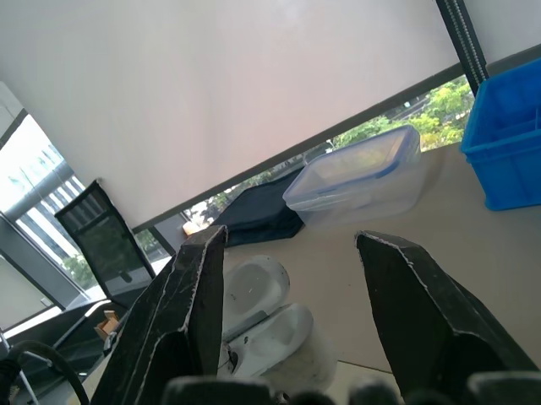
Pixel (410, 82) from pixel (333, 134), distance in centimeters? 21.4 cm
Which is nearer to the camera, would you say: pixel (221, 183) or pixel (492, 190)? pixel (492, 190)
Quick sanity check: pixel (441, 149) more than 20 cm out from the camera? yes
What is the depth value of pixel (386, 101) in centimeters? 74.0 cm
